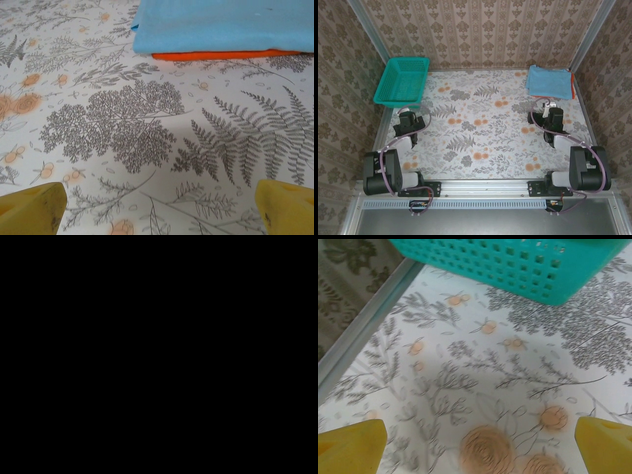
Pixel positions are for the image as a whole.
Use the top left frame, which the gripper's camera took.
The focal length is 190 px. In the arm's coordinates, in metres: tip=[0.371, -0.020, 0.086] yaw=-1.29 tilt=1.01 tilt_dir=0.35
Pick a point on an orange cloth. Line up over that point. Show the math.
Orange cloth: pixel (221, 55)
Spot straight below the gripper: (170, 208)
Error right in the image: about 0.066 m
Error up in the image: about 0.156 m
Image right, in the arm's axes = (cos(yaw), sin(yaw)) = (cos(-1.29), sin(-1.29)) = (0.277, -0.961)
Image up, in the arm's axes = (-sin(yaw), cos(yaw)) = (0.961, 0.277)
Move = error right * image right + error up * image up = 0.066 * (0.277, -0.961) + 0.156 * (0.961, 0.277) = (0.168, -0.020) m
Goal = tip + move = (0.371, -0.020) + (0.168, -0.020) = (0.539, -0.040) m
Distance to move = sqrt(0.168^2 + (-0.020)^2) = 0.169 m
Lined up to begin with (within 0.02 m)? 0.169 >= 0.02, so no
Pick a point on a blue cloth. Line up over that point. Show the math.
Blue cloth: pixel (221, 24)
Spot straight below the gripper: (170, 208)
Error right in the image: about 0.062 m
Error up in the image: about 0.162 m
Image right, in the arm's axes = (cos(yaw), sin(yaw)) = (cos(-1.29), sin(-1.29)) = (0.277, -0.961)
Image up, in the arm's axes = (-sin(yaw), cos(yaw)) = (0.961, 0.277)
Move = error right * image right + error up * image up = 0.062 * (0.277, -0.961) + 0.162 * (0.961, 0.277) = (0.173, -0.015) m
Goal = tip + move = (0.371, -0.020) + (0.173, -0.015) = (0.544, -0.035) m
Distance to move = sqrt(0.173^2 + (-0.015)^2) = 0.174 m
Lined up to begin with (within 0.02 m)? 0.174 >= 0.02, so no
